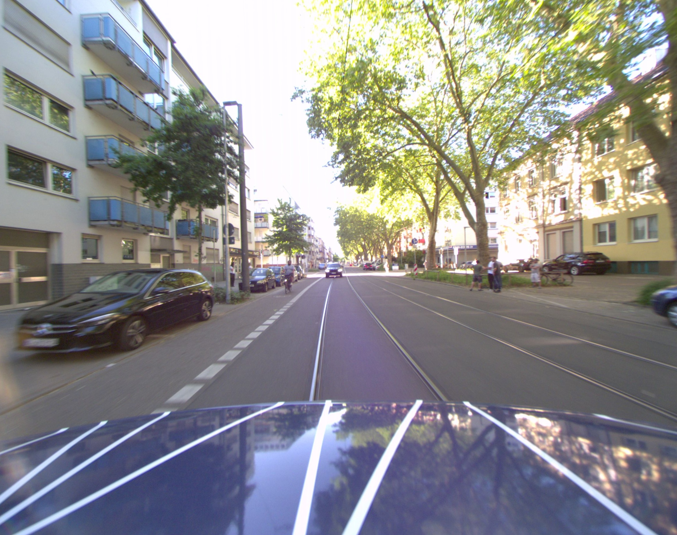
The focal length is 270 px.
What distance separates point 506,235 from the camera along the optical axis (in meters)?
34.3

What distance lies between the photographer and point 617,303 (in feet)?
30.8

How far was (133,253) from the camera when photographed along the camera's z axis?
14627 millimetres

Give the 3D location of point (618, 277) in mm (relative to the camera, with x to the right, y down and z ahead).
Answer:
(17964, 632, 18051)

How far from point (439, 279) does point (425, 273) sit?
6.38 meters

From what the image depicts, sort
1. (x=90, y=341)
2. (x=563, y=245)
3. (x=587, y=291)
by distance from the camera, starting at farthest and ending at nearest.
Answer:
(x=563, y=245) > (x=587, y=291) > (x=90, y=341)

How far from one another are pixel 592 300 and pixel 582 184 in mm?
19060

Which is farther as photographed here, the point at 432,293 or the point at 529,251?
the point at 529,251

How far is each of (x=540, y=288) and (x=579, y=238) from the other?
14.8 m

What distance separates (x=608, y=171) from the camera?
831 inches

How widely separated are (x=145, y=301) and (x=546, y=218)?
33.7 meters

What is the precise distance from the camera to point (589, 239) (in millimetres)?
22942

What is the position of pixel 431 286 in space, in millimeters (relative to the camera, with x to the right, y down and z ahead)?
(6087, 1230, 17980)

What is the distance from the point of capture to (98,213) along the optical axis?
11796 millimetres

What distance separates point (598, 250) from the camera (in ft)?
72.7

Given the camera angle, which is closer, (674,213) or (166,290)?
(166,290)

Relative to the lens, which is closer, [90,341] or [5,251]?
[90,341]

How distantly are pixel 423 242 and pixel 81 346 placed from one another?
7041cm

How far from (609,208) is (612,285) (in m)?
11.2

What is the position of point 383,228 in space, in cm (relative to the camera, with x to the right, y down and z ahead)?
(919, -814, 5588)

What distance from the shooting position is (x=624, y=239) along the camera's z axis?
2021cm

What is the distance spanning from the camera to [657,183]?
26.9ft

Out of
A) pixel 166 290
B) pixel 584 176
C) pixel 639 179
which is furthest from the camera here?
pixel 584 176
